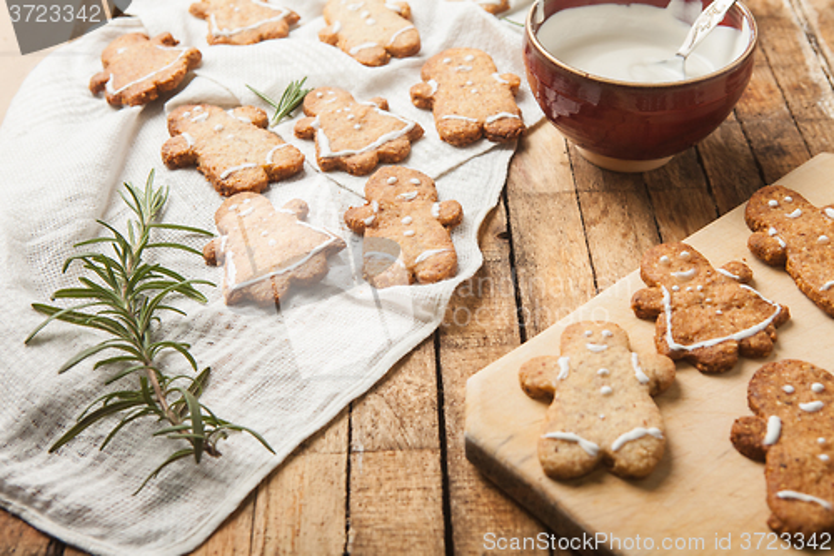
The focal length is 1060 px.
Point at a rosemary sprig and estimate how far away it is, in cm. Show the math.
Pixel: (135, 336)
Edges: (125, 186), (169, 463)
Size in pixels = √((169 − 125)² + (463 − 186)²) = 280 px
True size ≈ 13.9 cm
Depth = focal length × true size ÷ size in pixels = 1060 × 13.9 ÷ 280 = 52.6 cm
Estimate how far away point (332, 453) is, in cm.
50.8
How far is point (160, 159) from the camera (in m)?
0.66
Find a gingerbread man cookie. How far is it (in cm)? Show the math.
Pixel: (704, 309)
Edges: (641, 271), (773, 348)
Size in pixels = √((773 − 641)² + (348 − 271)²) = 153 px
True size ≈ 7.5 cm
Depth = focal length × true size ÷ size in pixels = 1060 × 7.5 ÷ 153 = 52.0 cm
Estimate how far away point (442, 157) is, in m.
0.65
